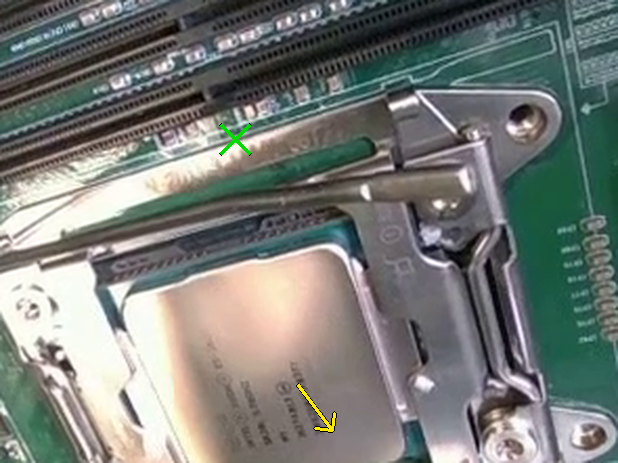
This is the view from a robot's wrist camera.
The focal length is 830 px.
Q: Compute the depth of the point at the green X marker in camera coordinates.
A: approximately 12.6 centimeters
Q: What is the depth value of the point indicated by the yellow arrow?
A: approximately 13.7 centimeters
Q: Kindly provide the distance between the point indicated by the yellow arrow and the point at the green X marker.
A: approximately 5.1 centimeters
